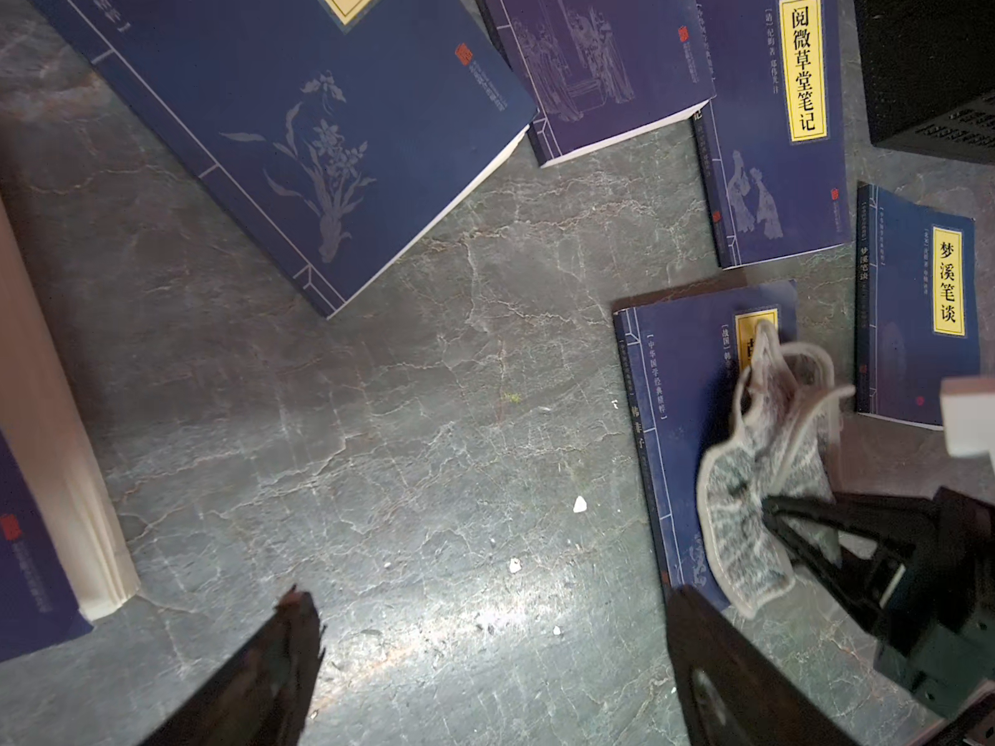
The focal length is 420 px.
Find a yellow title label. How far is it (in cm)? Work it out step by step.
Pixel: (945, 240)
Edge pixels: (946, 228), (949, 334)
Apparent span = √((949 − 946)² + (334 − 228)²) = 106 px
Real span ≈ 9.3 cm
Depth = focal length × real span ÷ apparent span = 420 × 9.3 ÷ 106 = 36.8 cm
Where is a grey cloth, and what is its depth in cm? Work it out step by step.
Pixel: (783, 440)
Edge pixels: (721, 587), (821, 349)
Apparent span = √((821 − 721)² + (587 − 349)²) = 258 px
Real span ≈ 16.0 cm
Depth = focal length × real span ÷ apparent span = 420 × 16.0 ÷ 258 = 26.0 cm
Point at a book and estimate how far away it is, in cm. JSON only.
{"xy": [342, 115], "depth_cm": 18.4}
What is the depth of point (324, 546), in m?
0.19
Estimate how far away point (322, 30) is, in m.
0.18
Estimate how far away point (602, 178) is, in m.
0.26
